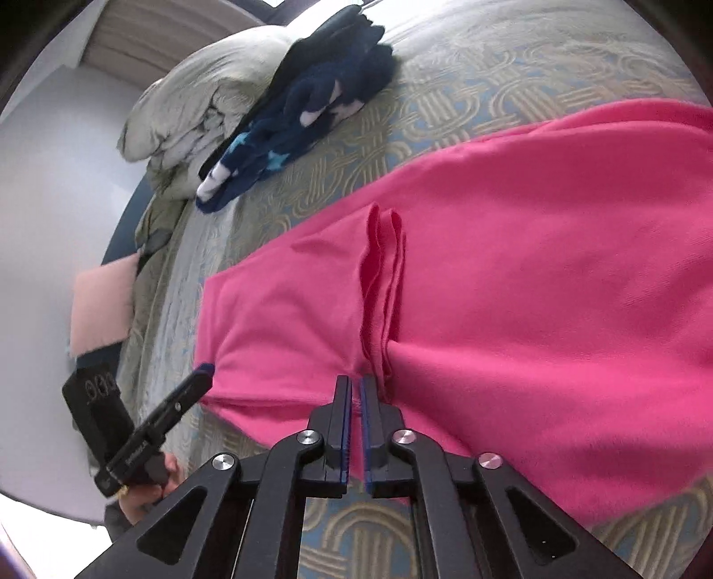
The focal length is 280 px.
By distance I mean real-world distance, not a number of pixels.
Prompt: Kindly provide the distance between the spot at (165, 118) and the spot at (167, 305).
Response: Around 52.2 cm.

Prompt: Please compute the straight-line distance between the spot at (371, 162) and the spot at (438, 145).
Response: Estimated: 5.9 cm.

Prompt: Tell me the distance from the camera to the spot at (165, 118).
Response: Roughly 45.6 cm from the viewpoint.

Prompt: From where this photo was taken, how far away is the spot at (438, 145)?
Response: Close to 14.7 cm.

